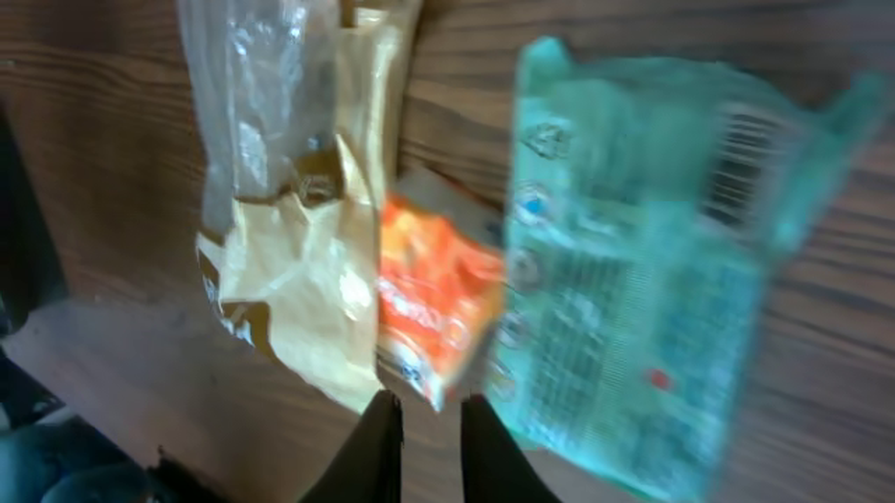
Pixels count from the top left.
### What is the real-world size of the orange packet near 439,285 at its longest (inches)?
3.3 inches

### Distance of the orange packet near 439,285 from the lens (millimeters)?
146 millimeters

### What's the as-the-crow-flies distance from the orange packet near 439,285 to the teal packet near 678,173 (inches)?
3.0 inches

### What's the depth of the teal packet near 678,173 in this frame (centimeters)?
10.5 centimeters

